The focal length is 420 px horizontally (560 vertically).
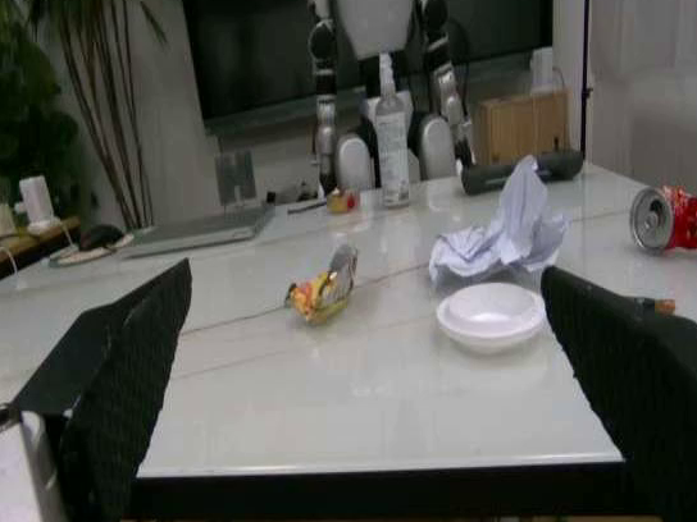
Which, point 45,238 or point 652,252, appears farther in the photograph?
point 45,238

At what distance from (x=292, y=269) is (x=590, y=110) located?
1944 mm

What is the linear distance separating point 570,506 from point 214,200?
273.2 cm

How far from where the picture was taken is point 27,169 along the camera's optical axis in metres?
2.361

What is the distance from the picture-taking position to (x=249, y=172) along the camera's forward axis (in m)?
2.250

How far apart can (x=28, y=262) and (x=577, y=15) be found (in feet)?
8.280

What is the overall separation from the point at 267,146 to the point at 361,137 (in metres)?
1.657

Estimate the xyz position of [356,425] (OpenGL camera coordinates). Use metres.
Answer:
(0.006, -0.095, -0.318)

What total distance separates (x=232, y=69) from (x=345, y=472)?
2458 mm

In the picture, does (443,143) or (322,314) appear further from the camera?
(443,143)

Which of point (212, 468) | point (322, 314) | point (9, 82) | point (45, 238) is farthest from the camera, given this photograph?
point (9, 82)

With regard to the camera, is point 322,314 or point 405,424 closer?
point 405,424

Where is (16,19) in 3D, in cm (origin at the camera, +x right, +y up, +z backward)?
(-164.9, 89.9, -194.6)

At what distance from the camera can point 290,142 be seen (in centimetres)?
262.7

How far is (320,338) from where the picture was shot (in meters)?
0.436

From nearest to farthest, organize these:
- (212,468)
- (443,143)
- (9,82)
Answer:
(212,468), (443,143), (9,82)

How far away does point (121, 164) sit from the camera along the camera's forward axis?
8.650 feet

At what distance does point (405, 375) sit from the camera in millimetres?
360

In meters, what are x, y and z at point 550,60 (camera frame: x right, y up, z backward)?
(1.034, 0.772, -2.193)

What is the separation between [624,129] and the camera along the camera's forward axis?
68.38 inches

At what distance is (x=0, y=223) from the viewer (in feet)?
4.930

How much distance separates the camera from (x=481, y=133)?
2.281m

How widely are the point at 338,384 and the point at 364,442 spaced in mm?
66
